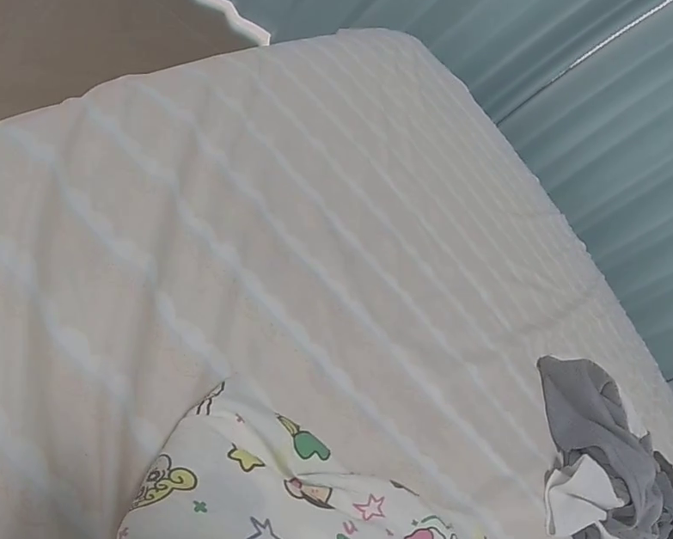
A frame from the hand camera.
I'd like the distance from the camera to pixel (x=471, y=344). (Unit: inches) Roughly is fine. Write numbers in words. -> twenty-one inches
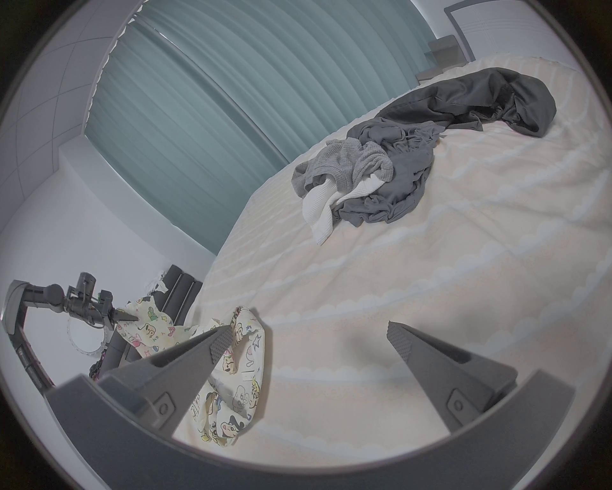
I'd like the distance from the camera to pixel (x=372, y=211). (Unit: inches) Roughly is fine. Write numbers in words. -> ten inches
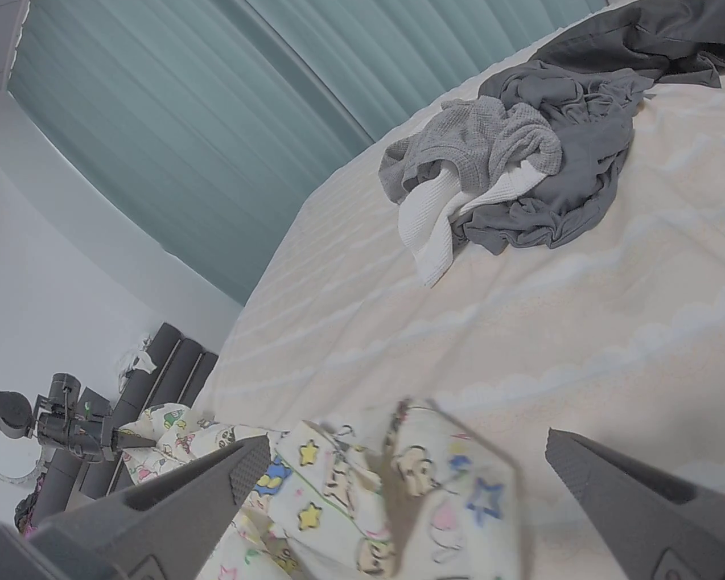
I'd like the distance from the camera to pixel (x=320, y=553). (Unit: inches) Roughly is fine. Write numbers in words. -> seven inches
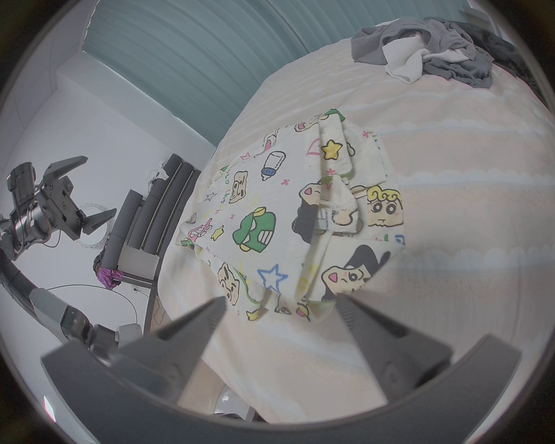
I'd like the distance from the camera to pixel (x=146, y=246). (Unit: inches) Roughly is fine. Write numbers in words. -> fifty inches
